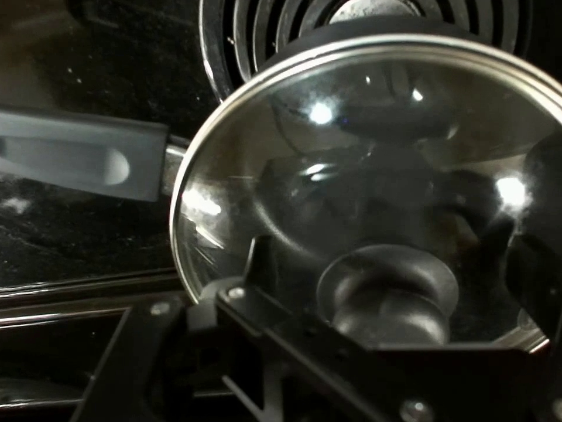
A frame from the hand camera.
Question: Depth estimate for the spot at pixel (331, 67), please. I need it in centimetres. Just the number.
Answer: 14.5

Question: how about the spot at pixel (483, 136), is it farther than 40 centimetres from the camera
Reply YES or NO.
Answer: NO

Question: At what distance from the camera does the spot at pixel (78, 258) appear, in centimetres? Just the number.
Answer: 35.7

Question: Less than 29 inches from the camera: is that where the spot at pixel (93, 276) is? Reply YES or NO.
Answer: YES

